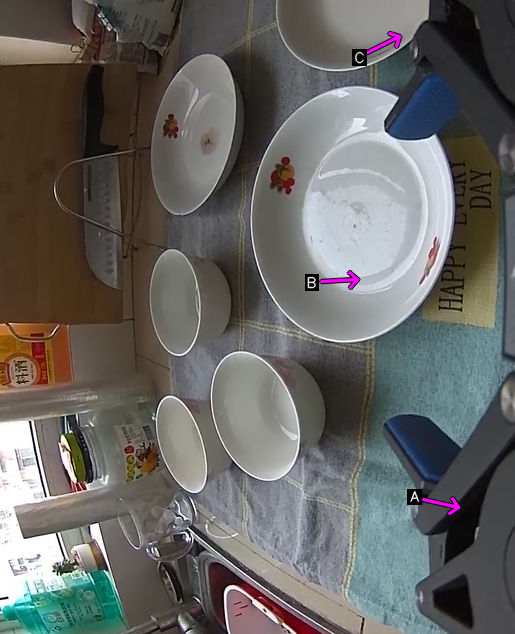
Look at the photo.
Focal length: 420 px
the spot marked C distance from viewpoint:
24.4 cm
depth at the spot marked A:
7.5 cm
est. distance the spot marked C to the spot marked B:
18.6 cm
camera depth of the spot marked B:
29.9 cm
